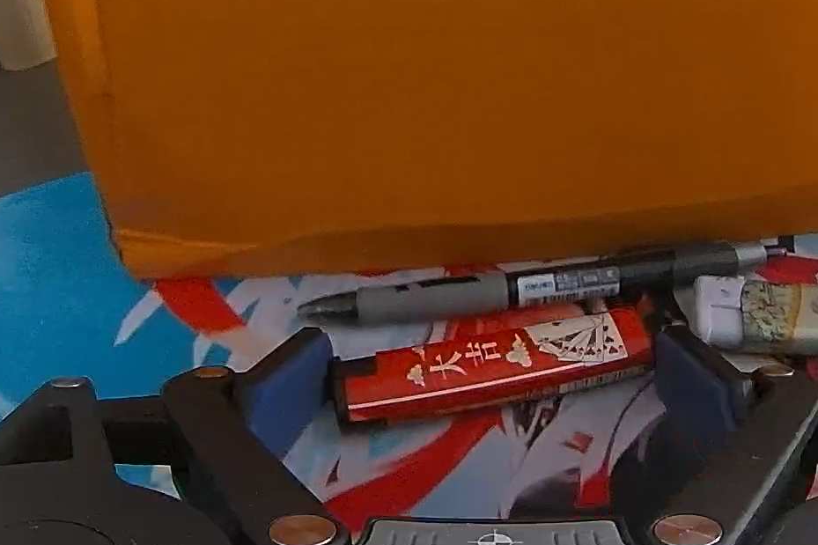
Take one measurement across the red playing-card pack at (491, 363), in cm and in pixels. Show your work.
Physical span ~ 1.7 cm
Opposite edges: (485, 330), (499, 403)
Span in pixels = sqrt((499 - 485)**2 + (403 - 330)**2) = 74 px
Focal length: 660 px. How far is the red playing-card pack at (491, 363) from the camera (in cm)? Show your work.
Distance from the camera = focal length * physical span / span in pixels = 660 * 1.7 / 74 = 15.2 cm
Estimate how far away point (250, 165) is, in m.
0.155
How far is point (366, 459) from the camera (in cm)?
13.9
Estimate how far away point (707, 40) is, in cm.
14.7
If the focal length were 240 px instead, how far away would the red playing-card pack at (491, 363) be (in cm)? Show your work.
Distance from the camera = focal length * physical span / span in pixels = 240 * 1.7 / 74 = 5.5 cm
